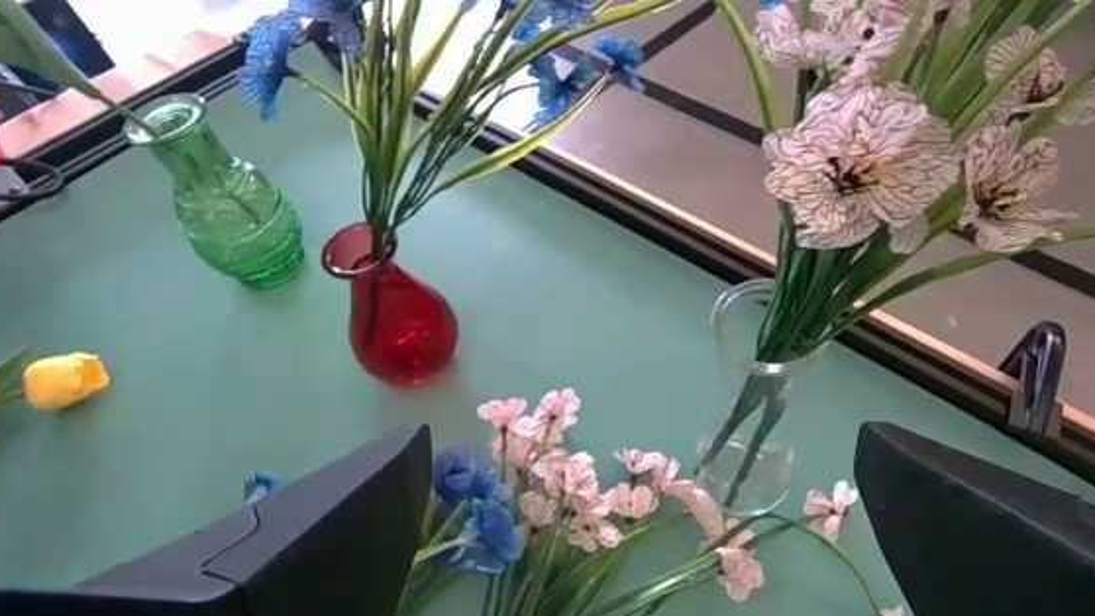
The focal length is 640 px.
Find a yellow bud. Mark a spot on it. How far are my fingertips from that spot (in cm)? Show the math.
Where the fingertips would meet: pixel (661, 456), depth ~ 10.9 cm
Yellow bud: pixel (63, 379), depth ~ 41.1 cm
Ahead = object depth - fingertip depth = 41.1 - 10.9 = 30.2 cm
Right of the fingertips ~ -35.9 cm
Down from the fingertips ~ 0.2 cm
Distance = sqrt(ahead**2 + right**2 + down**2) = sqrt(30.2**2 + (-35.9)**2 + 0.2**2) = 46.9 cm
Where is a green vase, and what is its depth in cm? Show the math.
Pixel: (234, 208)
Edge pixels: (182, 223), (251, 164)
Apparent size = sqrt((251 - 182)**2 + (223 - 164)**2) = 91 px
Physical size ~ 6.0 cm
Depth = focal length * physical size / apparent size = 640 * 6.0 / 91 = 42.2 cm
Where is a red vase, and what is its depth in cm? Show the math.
Pixel: (403, 324)
Edge pixels: (329, 241), (436, 372)
Apparent size = sqrt((436 - 329)**2 + (372 - 241)**2) = 169 px
Physical size ~ 10.1 cm
Depth = focal length * physical size / apparent size = 640 * 10.1 / 169 = 38.2 cm
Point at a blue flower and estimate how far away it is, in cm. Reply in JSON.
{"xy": [260, 51], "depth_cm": 22.3}
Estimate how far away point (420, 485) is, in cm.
10.1
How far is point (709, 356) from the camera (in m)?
0.410
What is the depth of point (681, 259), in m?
0.459
